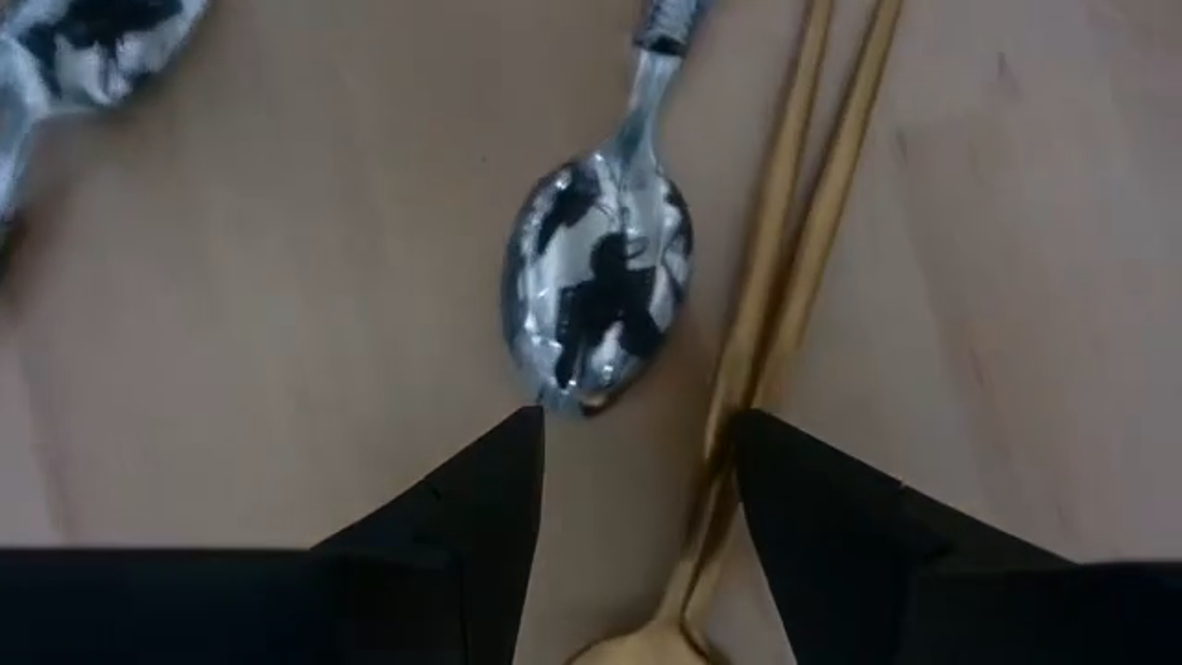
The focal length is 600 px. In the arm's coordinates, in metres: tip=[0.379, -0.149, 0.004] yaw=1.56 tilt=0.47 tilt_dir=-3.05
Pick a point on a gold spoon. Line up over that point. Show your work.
Gold spoon: at (748, 390)
Where the gripper would land: (649, 440)
Offset right in the image ≈ 0.019 m
Offset up in the image ≈ 0.009 m
Image right, in the arm's axes = (cos(yaw), sin(yaw)) = (cos(1.56), sin(1.56)) = (0.011, 1.000)
Image up, in the arm's axes = (-sin(yaw), cos(yaw)) = (-1.000, 0.011)
Move = offset right × image right + offset up × image up = 0.019 × (0.011, 1.000) + 0.009 × (-1.000, 0.011) = (-0.009, 0.019) m
New position = tip + move = (0.379, -0.149) + (-0.009, 0.019) = (0.370, -0.130) m
Distance to move = √((-0.009)² + 0.019²) = 0.021 m
Lined up before the move (within 0.02 m)? 0.021 ≥ 0.02, so no
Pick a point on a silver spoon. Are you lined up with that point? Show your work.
Silver spoon: at (601, 242)
Where the gripper would land: (649, 440)
Offset right in the image ≈ -0.008 m
Offset up in the image ≈ 0.036 m
Image right, in the arm's axes = (cos(yaw), sin(yaw)) = (cos(1.56), sin(1.56)) = (0.011, 1.000)
Image up, in the arm's axes = (-sin(yaw), cos(yaw)) = (-1.000, 0.011)
Move = offset right × image right + offset up × image up = -0.008 × (0.011, 1.000) + 0.036 × (-1.000, 0.011) = (-0.036, -0.008) m
New position = tip + move = (0.379, -0.149) + (-0.036, -0.008) = (0.343, -0.157) m
Distance to move = √((-0.036)² + (-0.008)²) = 0.037 m
Lined up (within 0.02 m)? 0.037 ≥ 0.02, so no
